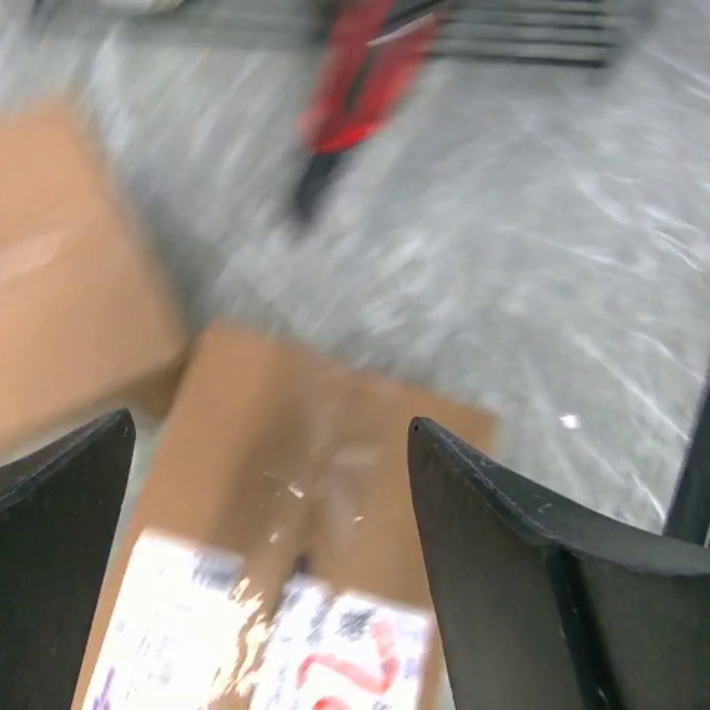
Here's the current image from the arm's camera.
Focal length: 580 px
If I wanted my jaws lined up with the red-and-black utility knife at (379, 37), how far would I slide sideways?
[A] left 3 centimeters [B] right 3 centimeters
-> B
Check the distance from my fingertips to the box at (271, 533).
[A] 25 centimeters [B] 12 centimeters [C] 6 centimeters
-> B
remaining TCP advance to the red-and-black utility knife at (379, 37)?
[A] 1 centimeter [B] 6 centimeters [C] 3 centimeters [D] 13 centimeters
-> D
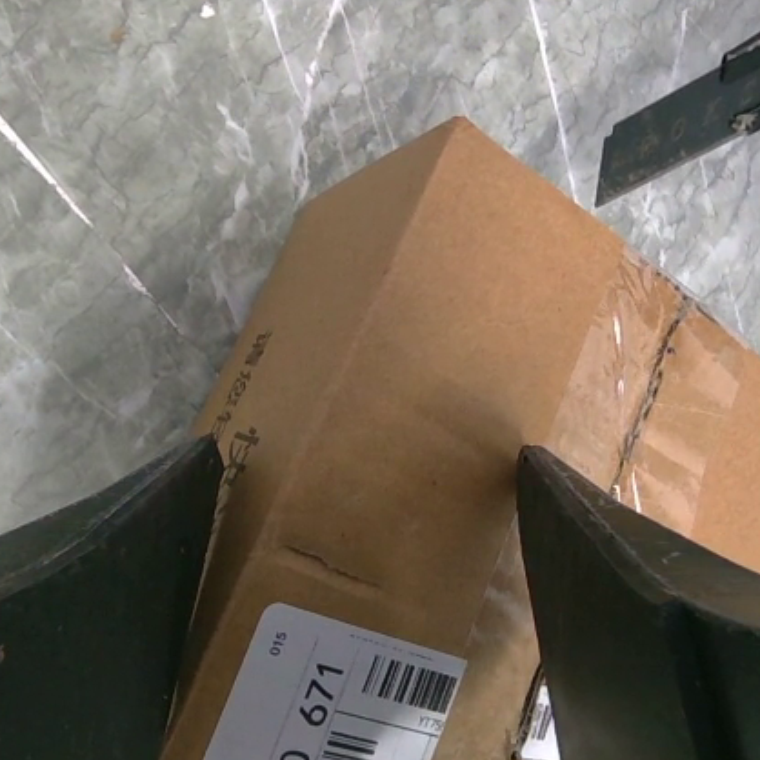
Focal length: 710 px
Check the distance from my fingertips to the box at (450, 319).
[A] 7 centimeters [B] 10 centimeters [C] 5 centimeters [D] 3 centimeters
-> D
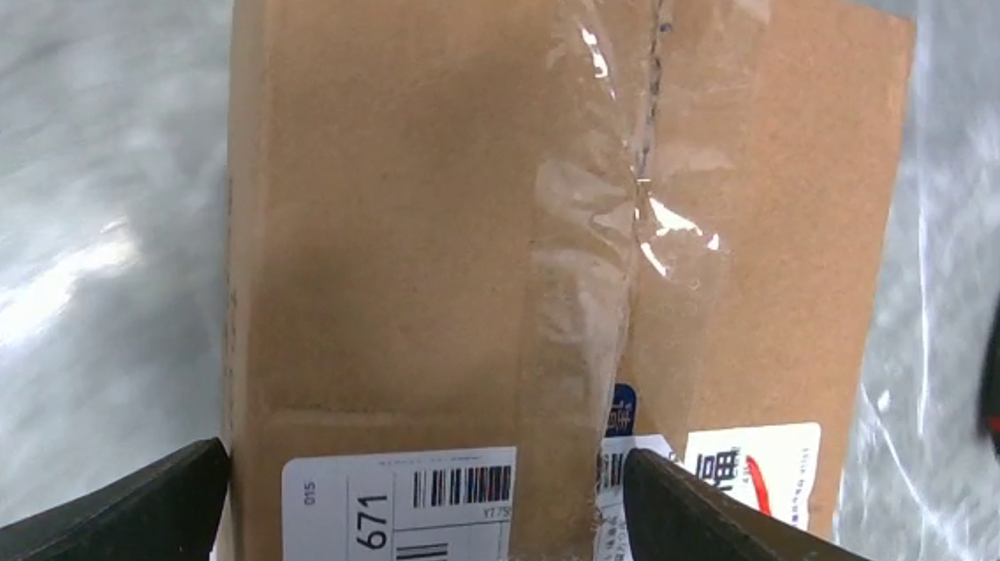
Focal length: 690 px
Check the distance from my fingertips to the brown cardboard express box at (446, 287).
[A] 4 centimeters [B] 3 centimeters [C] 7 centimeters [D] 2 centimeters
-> A
